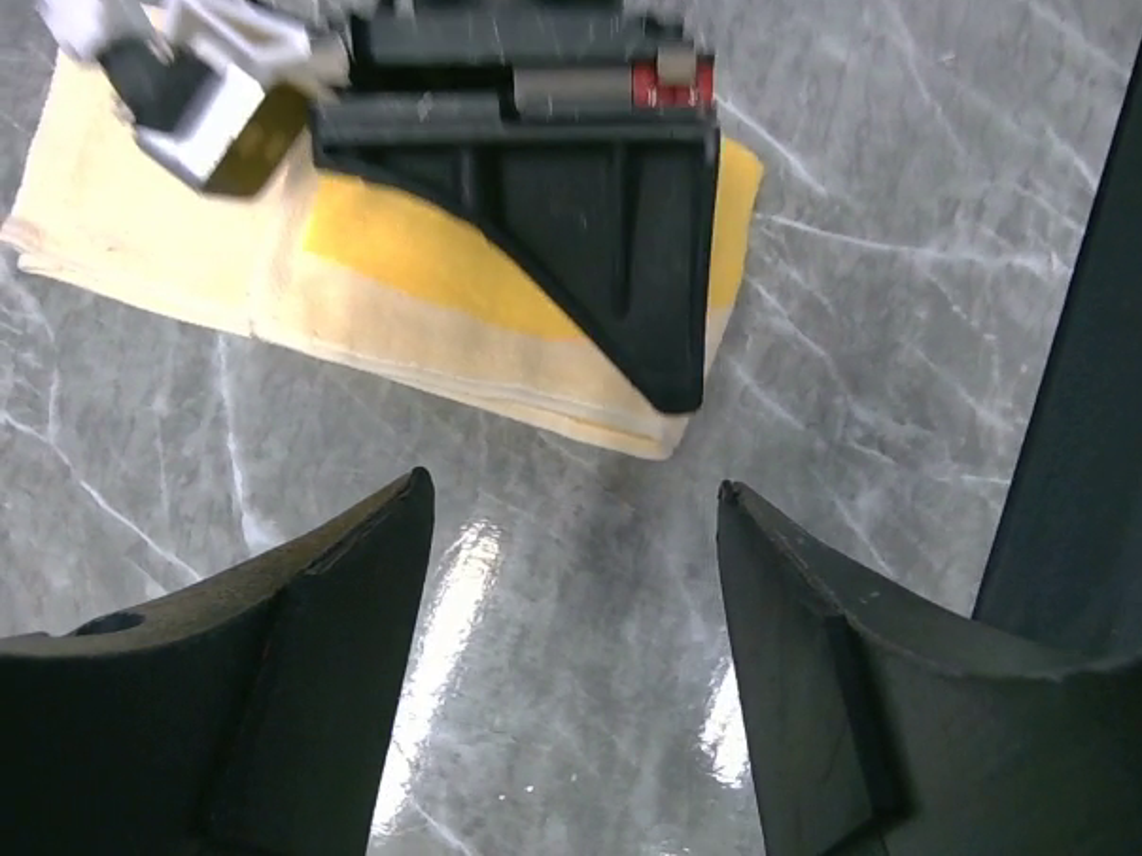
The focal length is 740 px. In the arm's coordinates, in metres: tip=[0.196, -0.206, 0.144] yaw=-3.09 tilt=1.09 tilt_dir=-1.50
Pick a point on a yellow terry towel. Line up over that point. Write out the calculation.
Yellow terry towel: at (418, 303)
Where the gripper would land: (598, 526)
Gap right in the picture ~ -0.070 m
Gap up in the picture ~ 0.084 m
Picture right, in the arm's axes = (cos(yaw), sin(yaw)) = (cos(-3.09), sin(-3.09)) = (-0.999, -0.052)
Picture up, in the arm's axes = (-sin(yaw), cos(yaw)) = (0.052, -0.999)
Move = gap right * picture right + gap up * picture up = -0.070 * (-0.999, -0.052) + 0.084 * (0.052, -0.999) = (0.074, -0.080) m
Target = tip + move = (0.196, -0.206) + (0.074, -0.080) = (0.270, -0.286) m
Length of the move = sqrt(0.074**2 + (-0.080)**2) = 0.109 m
Already lined up (within 0.02 m)? 0.109 >= 0.02, so no
